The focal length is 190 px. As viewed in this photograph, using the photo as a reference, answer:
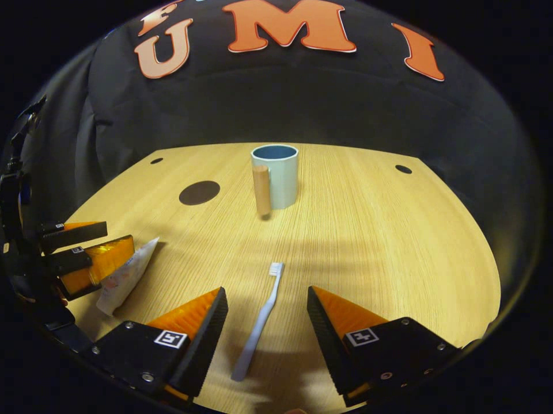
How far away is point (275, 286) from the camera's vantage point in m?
0.189

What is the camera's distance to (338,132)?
20.85 inches

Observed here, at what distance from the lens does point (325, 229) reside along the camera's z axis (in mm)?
265

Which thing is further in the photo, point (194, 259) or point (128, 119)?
point (128, 119)

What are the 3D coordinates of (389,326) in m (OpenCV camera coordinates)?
(0.062, 0.071, 0.064)

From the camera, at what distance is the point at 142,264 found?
0.194 m

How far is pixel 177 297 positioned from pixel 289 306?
5.22 inches

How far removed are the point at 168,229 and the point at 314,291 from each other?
0.263 metres

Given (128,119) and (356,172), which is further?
(128,119)

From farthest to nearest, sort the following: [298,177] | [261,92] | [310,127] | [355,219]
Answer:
1. [310,127]
2. [261,92]
3. [298,177]
4. [355,219]

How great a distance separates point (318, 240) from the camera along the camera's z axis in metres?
0.248

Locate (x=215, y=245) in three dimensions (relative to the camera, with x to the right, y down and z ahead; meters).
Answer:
(-0.085, 0.062, 0.247)

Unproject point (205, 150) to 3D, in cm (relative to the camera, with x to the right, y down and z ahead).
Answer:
(-24.6, -22.8, 59.6)

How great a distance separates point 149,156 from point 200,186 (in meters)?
0.504

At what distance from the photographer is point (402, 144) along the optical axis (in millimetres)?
487

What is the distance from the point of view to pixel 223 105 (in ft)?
1.680

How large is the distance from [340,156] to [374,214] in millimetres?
285

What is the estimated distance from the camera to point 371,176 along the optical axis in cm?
39.8

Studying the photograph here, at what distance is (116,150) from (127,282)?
2.539 ft

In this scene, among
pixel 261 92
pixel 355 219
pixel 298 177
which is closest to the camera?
pixel 355 219

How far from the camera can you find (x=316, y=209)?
307 millimetres

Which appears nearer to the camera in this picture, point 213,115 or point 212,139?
point 213,115

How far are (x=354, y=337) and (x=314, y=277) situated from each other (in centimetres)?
13.8
